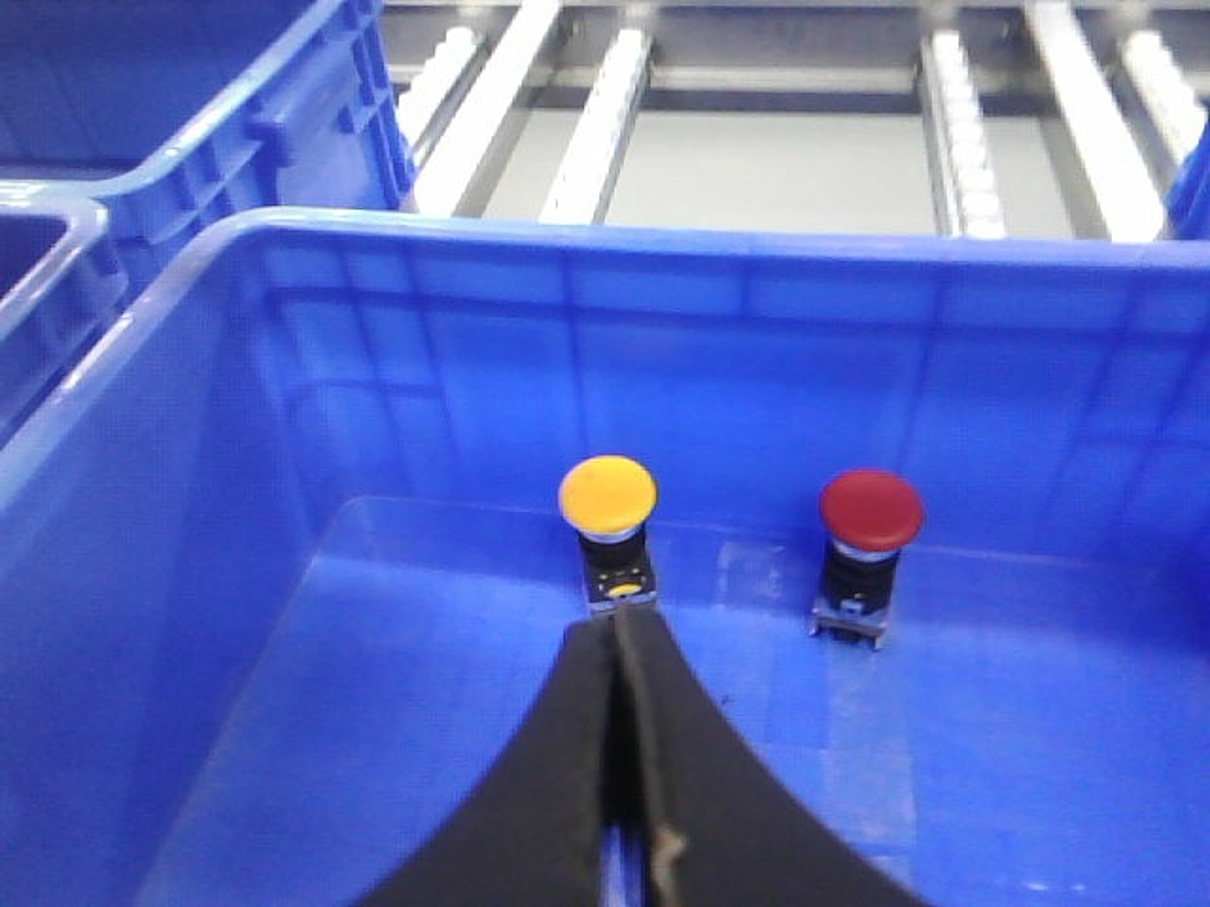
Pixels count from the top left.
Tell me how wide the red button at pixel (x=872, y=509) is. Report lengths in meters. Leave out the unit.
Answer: 0.037
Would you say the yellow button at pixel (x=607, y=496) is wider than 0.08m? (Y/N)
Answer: N
